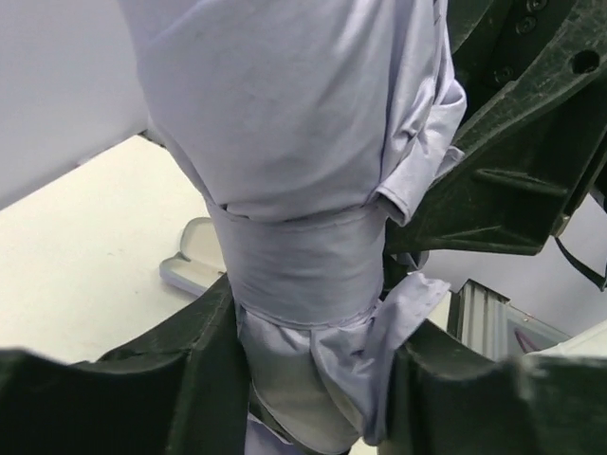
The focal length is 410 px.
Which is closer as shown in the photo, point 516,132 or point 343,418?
point 343,418

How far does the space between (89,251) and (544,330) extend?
0.818 m

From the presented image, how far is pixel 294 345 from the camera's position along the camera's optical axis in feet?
0.311

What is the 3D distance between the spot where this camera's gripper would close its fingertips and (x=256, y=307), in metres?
0.052

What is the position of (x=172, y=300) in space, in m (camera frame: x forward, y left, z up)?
(0.600, 0.187, -0.106)

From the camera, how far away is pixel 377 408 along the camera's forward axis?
91 mm

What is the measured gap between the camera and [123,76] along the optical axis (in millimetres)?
757

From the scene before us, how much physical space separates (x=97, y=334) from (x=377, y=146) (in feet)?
1.811

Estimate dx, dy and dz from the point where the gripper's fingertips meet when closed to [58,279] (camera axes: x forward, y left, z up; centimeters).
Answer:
(42.4, 33.6, -5.1)

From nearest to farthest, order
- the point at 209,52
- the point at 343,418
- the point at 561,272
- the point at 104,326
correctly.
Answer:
the point at 209,52, the point at 343,418, the point at 104,326, the point at 561,272

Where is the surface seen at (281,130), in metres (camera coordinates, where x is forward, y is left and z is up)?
(0.071, 0.004, 0.017)

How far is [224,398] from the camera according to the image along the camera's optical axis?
8.4 centimetres

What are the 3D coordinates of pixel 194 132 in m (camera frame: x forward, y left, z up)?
(0.076, 0.020, 0.017)

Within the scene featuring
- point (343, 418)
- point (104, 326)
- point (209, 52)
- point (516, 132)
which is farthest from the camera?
point (104, 326)

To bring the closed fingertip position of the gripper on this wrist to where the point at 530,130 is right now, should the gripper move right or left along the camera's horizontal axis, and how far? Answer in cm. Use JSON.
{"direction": "right", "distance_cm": 6.7}

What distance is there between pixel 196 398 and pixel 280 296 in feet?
0.104

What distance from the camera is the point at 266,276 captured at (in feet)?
0.305

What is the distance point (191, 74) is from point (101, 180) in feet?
2.428

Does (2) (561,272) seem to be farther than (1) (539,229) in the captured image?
Yes

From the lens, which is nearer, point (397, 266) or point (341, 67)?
point (341, 67)

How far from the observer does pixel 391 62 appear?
7.7 centimetres

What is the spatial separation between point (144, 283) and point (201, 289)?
0.086m

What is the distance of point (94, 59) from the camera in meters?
0.672

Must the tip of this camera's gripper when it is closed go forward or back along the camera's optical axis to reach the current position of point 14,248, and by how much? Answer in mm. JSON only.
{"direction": "forward", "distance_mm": 439}

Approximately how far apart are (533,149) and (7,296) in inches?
24.25

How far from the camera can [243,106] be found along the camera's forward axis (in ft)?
0.228

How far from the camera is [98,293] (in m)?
0.576
